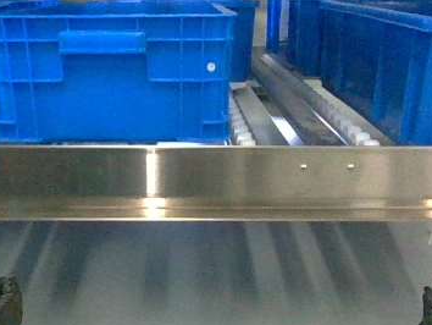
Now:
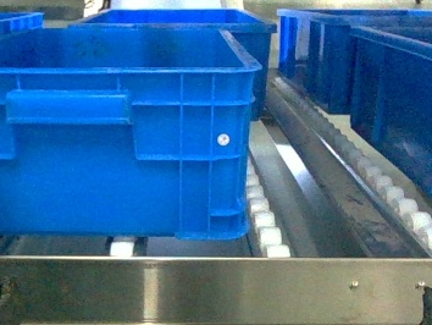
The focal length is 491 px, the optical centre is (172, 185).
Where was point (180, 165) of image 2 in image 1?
[180, 86]
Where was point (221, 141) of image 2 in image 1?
[209, 67]
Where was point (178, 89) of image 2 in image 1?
[179, 29]
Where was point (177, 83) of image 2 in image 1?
[178, 25]
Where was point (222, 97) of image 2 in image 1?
[210, 34]
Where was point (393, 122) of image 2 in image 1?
[350, 73]
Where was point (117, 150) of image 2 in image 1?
[136, 75]
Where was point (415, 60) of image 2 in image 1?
[362, 20]
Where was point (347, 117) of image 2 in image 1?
[319, 80]
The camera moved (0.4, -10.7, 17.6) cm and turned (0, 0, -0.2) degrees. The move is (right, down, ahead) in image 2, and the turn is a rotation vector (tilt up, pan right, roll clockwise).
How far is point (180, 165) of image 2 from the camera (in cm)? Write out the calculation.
In image 1: (180, 86)
Lens distortion: small
Without the rotation = (180, 86) rotated by (0, 0, 0.2) degrees = (180, 86)
Disparity in y = 86 − 165 = -79 px
Pixels from centre = 86 − 185 = -99 px
Depth = (focal length × move down − pixels from centre × move ahead) / disparity = (491 × (-10.7) − (-99) × 17.6) / (-79) = (-5253.7 − (-1742.4)) / (-79) = -3511.3 / (-79) = 44.4 cm
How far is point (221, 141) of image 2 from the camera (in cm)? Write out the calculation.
In image 1: (209, 67)
Lens distortion: small
Without the rotation = (209, 67) rotated by (0, 0, 0.2) degrees = (209, 67)
Disparity in y = 67 − 141 = -74 px
Pixels from centre = 67 − 185 = -118 px
Depth = (focal length × move down − pixels from centre × move ahead) / disparity = (491 × (-10.7) − (-118) × 17.6) / (-74) = (-5253.7 − (-2076.8)) / (-74) = -3176.9 / (-74) = 42.9 cm
